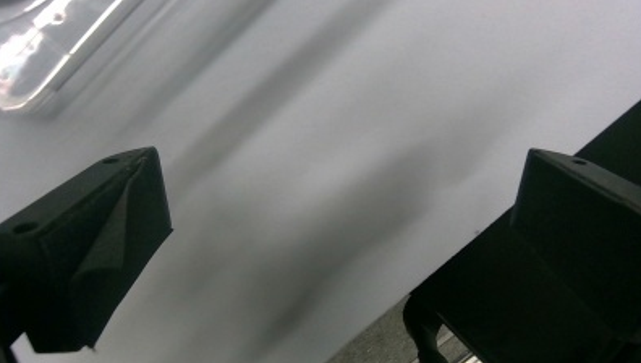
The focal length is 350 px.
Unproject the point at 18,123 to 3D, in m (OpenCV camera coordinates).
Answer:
(-0.083, -0.016, 0.097)

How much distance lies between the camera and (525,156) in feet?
0.39

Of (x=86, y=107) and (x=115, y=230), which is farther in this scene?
(x=86, y=107)

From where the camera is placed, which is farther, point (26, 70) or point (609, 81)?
point (609, 81)

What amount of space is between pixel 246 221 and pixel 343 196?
3.2cm

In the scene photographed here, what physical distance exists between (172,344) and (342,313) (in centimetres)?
5.9

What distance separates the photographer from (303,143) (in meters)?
0.11

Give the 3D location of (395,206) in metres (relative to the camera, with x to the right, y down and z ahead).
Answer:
(0.025, 0.008, 0.117)

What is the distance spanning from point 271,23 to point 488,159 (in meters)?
0.08

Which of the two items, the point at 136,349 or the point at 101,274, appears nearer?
the point at 101,274

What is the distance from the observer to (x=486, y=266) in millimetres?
194

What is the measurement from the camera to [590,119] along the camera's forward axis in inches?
4.60

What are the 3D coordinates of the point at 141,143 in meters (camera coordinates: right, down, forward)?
(-0.052, -0.011, 0.102)

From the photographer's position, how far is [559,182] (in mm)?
76

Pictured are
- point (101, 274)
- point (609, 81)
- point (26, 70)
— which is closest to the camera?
point (101, 274)

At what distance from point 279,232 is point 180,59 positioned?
5.9 centimetres

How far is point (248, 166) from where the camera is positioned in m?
0.11

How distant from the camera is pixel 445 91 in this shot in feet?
0.36

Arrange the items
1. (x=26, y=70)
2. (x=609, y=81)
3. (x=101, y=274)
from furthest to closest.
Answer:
(x=609, y=81)
(x=26, y=70)
(x=101, y=274)

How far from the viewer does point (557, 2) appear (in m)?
0.11

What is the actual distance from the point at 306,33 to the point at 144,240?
69 mm

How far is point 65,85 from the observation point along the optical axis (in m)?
0.10
